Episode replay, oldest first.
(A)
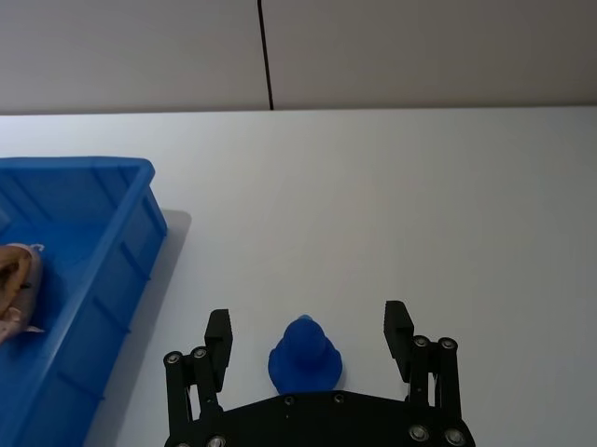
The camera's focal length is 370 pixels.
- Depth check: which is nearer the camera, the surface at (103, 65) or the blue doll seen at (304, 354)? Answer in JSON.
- {"result": "blue doll seen at (304, 354)"}
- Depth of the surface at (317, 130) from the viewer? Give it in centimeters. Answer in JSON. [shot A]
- {"result_cm": 43.0}
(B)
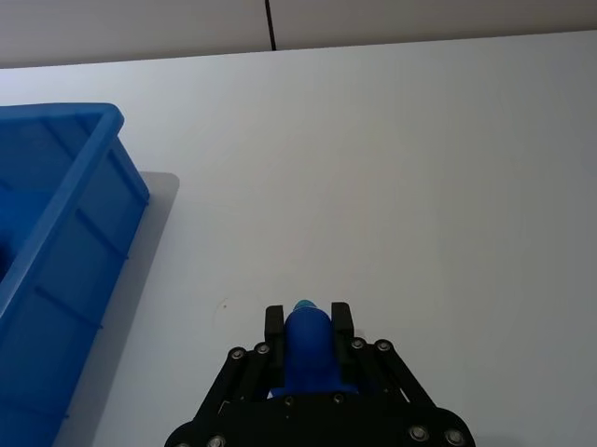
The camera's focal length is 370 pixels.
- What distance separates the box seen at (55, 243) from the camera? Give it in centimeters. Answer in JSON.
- {"result_cm": 17.4}
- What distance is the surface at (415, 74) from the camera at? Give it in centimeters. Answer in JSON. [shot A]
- {"result_cm": 42.5}
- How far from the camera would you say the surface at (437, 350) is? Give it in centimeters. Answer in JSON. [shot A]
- {"result_cm": 14.7}
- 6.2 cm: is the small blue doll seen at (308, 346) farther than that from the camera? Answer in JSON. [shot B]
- {"result": true}
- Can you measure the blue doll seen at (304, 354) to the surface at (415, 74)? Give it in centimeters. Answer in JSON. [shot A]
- {"result_cm": 35.1}
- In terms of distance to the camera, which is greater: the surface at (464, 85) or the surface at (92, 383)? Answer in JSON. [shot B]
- {"result": "surface at (464, 85)"}
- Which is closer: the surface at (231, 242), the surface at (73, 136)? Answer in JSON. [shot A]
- {"result": "surface at (231, 242)"}
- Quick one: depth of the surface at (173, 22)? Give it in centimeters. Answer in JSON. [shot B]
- {"result_cm": 37.3}
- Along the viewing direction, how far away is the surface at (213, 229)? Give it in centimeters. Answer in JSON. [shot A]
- {"result_cm": 34.1}
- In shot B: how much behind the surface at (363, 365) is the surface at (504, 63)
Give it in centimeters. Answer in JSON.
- {"result_cm": 19.3}
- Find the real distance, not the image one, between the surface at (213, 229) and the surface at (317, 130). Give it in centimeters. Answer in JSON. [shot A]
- {"result_cm": 17.7}
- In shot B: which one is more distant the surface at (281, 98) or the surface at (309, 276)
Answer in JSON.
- {"result": "surface at (281, 98)"}
